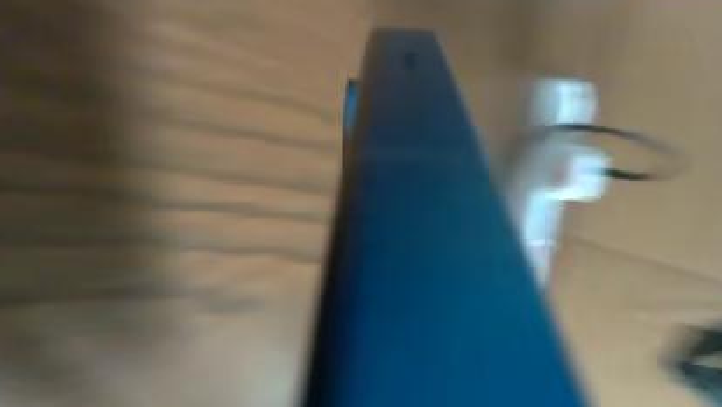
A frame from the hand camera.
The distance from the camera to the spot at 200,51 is 15.7 centimetres.
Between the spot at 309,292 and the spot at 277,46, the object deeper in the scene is the spot at 309,292.
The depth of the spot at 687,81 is 85.3 centimetres.
